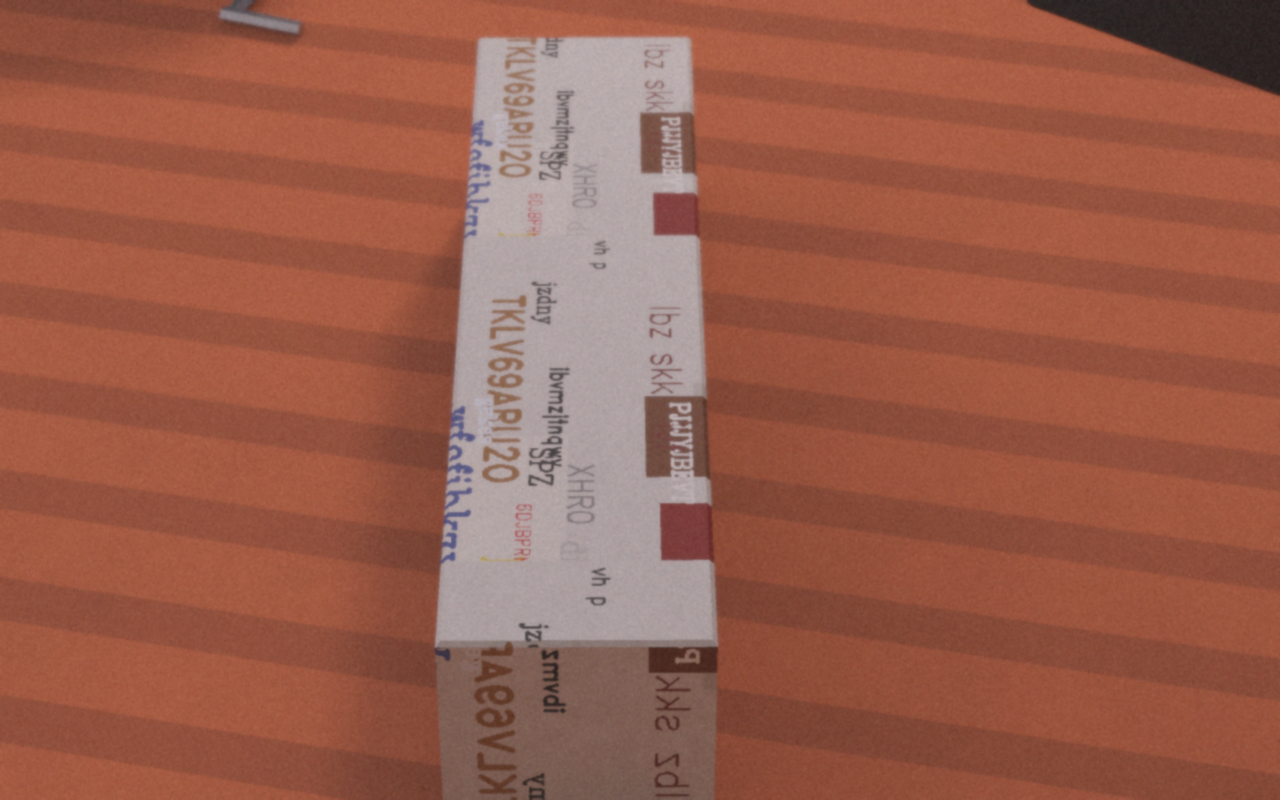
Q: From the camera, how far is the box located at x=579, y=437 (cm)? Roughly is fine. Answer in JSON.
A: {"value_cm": 51}
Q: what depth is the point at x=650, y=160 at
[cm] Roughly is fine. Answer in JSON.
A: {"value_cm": 58}
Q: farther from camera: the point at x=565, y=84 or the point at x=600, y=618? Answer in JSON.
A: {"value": "point at x=565, y=84"}
